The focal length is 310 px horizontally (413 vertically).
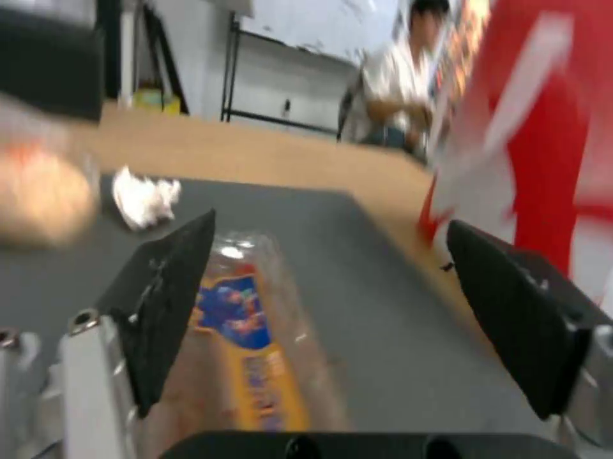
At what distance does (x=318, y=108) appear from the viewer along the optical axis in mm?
3388

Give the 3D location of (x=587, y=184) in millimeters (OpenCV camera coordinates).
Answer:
(237, -29, 258)

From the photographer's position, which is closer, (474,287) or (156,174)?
(474,287)

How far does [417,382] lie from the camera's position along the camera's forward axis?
0.27m

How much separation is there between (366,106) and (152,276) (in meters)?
2.13

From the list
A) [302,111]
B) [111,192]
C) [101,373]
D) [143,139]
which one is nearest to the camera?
[101,373]

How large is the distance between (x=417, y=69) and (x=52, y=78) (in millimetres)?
2144

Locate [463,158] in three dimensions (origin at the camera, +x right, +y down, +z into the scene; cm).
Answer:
(19.1, -6.6, 37.5)

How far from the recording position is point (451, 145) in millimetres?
390

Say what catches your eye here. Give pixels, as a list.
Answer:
- snack package (256, 318)

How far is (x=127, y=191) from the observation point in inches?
11.75

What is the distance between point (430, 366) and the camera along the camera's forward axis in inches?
11.34

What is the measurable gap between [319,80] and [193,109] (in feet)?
4.27

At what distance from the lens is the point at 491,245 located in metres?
0.10

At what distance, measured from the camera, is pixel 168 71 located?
2134 mm

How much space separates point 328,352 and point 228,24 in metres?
2.82

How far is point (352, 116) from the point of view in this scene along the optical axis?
222.1cm

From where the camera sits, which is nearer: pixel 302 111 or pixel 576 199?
pixel 576 199
